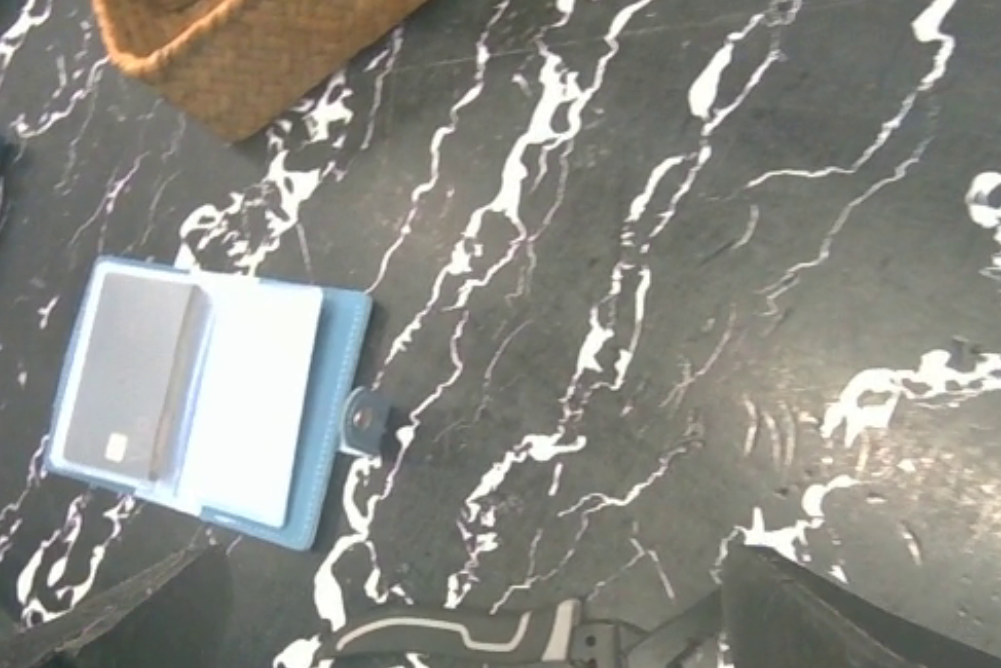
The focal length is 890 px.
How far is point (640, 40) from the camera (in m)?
0.324
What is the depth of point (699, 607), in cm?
28.4
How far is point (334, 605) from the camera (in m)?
0.346
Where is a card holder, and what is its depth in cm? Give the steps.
Position in the image: (200, 393)
Edge pixels: (193, 514), (247, 277)
Span in pixels = √((247 − 193)² + (514 − 277)²) = 243 px
Physical span ≈ 10.1 cm
Depth = focal length × physical span ÷ span in pixels = 890 × 10.1 ÷ 243 = 37.0 cm
